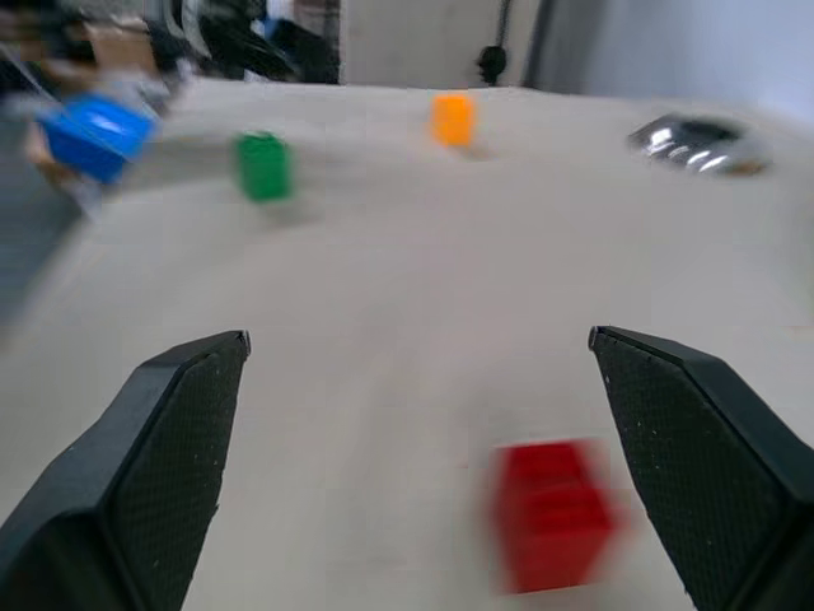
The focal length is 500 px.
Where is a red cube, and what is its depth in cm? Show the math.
Location: (555, 525)
Endpoints: (541, 444), (565, 586)
Span in the image = √((565 − 541)² + (586 − 444)²) = 144 px
Real span ≈ 4.5 cm
Distance from the camera = focal length × real span / span in the image = 500 × 4.5 / 144 = 15.6 cm
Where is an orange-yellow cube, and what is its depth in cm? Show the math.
Location: (453, 108)
Endpoints: (454, 94), (454, 145)
Span in the image = 145 − 94 = 51 px
Real span ≈ 4.7 cm
Distance from the camera = focal length × real span / span in the image = 500 × 4.7 / 51 = 46.1 cm
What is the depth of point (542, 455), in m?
0.163
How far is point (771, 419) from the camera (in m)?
0.065
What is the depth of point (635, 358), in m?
0.087
